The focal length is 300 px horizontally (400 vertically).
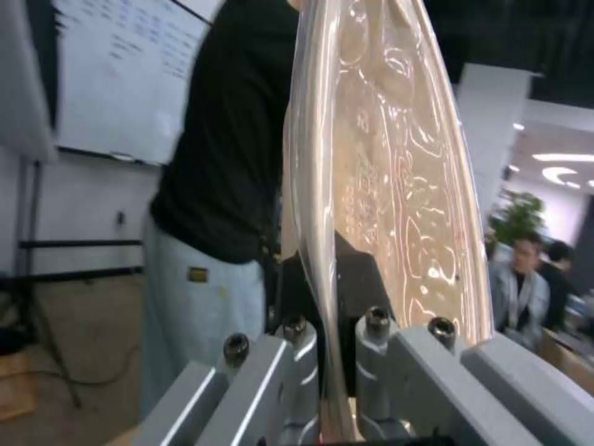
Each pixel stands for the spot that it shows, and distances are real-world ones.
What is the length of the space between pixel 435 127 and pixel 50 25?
152.6 cm

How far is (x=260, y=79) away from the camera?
0.710 m

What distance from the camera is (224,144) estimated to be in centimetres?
73.0

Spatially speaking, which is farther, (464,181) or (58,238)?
(58,238)

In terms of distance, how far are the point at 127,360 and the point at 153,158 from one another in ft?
3.694

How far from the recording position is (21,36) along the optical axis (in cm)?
88.5

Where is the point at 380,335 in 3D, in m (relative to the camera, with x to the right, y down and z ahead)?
(0.026, 0.025, 0.093)

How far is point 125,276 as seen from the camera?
2.367 meters

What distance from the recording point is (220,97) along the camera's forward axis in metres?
0.713

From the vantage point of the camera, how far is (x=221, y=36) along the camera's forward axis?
719mm

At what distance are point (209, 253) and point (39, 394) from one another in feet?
3.861

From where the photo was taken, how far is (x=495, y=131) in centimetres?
430.2

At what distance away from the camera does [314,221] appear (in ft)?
0.368

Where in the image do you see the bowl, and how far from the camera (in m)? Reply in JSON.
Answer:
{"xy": [383, 173], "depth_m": 0.177}

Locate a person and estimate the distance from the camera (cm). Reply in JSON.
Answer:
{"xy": [229, 155], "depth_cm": 73.8}

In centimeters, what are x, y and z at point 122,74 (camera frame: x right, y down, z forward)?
(-116.1, -76.0, 197.8)

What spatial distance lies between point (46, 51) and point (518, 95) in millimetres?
5140

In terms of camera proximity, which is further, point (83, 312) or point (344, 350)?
point (83, 312)

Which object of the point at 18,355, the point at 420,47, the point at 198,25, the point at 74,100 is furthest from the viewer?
the point at 198,25
